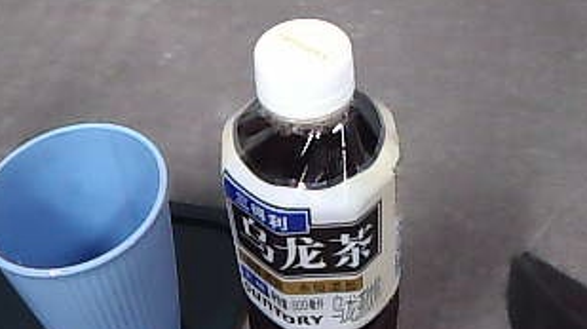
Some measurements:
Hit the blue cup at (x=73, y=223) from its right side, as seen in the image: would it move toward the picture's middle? No.
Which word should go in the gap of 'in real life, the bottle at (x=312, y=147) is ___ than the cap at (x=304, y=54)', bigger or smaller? Bigger.
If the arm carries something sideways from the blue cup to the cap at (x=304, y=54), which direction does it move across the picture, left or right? Right.
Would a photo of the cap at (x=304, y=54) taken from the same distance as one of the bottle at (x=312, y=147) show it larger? No.
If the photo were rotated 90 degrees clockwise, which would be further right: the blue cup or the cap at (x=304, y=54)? The cap.
